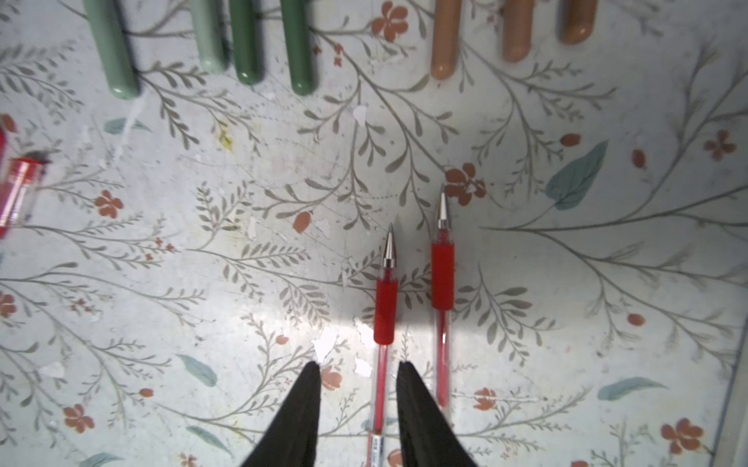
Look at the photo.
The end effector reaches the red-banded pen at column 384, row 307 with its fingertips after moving 1.0 centimetres to the right, 0.0 centimetres up and 3.5 centimetres forward.
